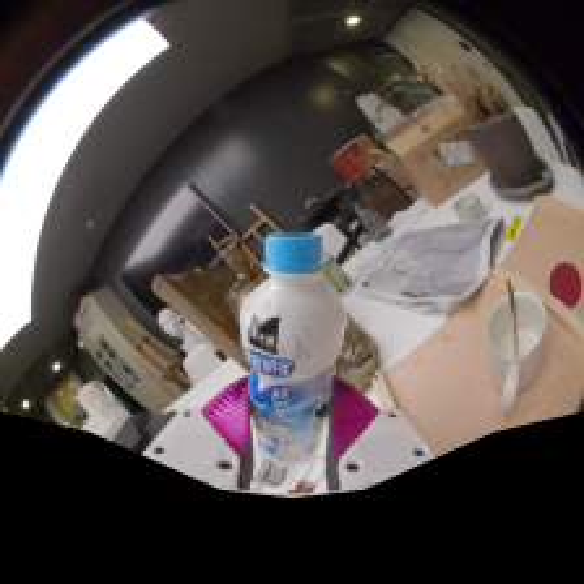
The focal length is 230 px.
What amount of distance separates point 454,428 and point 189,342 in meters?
2.422

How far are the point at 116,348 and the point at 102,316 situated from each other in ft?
1.522

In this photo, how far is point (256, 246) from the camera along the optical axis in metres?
2.335

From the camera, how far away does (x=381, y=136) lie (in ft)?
2.279

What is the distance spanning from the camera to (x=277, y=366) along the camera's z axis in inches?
3.70

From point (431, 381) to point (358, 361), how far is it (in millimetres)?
129

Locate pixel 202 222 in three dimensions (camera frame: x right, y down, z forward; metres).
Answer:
(-0.952, -0.707, 2.168)

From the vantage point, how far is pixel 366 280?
621mm

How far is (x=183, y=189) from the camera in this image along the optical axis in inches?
80.13

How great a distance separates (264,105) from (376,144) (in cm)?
131.6

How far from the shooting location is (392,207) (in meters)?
1.658

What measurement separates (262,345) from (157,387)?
3.256 metres

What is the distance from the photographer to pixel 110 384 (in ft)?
8.371

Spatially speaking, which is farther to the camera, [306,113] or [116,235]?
[116,235]

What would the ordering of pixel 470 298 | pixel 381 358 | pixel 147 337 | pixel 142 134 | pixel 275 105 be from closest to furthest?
1. pixel 470 298
2. pixel 381 358
3. pixel 142 134
4. pixel 275 105
5. pixel 147 337

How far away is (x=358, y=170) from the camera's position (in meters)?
1.689

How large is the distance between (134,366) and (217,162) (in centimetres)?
273.2

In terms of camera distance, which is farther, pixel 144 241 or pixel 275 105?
pixel 144 241

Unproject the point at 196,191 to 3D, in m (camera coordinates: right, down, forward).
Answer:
(-1.036, -1.063, 2.122)

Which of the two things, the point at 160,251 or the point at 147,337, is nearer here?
the point at 160,251

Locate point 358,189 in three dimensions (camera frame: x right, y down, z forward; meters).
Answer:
(0.525, -0.822, 1.660)

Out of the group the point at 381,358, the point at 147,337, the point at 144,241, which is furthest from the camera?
the point at 147,337

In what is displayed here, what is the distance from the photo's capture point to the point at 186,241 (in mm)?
2214
